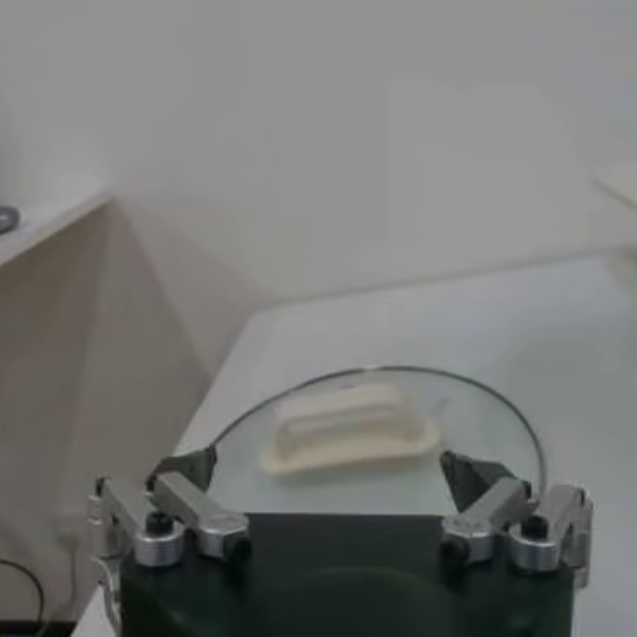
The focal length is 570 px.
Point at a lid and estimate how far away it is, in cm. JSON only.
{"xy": [400, 487], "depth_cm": 41.7}
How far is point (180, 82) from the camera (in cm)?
69.5
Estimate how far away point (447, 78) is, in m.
0.64
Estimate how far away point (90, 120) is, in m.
0.73
